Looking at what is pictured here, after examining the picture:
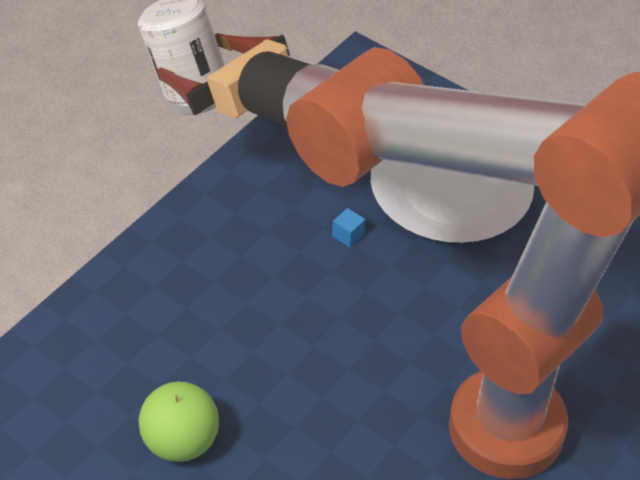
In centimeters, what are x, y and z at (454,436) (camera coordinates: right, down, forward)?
(14.0, 20.4, 138.4)

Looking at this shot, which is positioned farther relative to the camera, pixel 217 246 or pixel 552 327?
pixel 217 246

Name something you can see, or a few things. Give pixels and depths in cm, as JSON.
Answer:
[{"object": "cube", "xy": [348, 227], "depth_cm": 155.2}]

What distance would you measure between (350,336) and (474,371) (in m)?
0.143

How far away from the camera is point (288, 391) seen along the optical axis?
143.5cm

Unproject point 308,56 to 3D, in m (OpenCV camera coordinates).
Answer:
(-0.026, -0.421, 3.052)

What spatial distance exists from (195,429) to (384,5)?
2.012 metres

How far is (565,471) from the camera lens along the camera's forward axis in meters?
1.380

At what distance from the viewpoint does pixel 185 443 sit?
1.328m

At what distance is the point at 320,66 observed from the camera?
1.279 m

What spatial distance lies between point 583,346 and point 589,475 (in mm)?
165

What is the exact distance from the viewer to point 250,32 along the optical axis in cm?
310.0

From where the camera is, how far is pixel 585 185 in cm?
102.1

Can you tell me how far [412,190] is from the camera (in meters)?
1.623

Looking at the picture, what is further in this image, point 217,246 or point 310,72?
point 217,246

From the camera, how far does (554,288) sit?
1.153 metres

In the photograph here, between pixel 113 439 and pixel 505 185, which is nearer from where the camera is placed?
pixel 113 439

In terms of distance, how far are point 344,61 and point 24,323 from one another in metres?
0.571
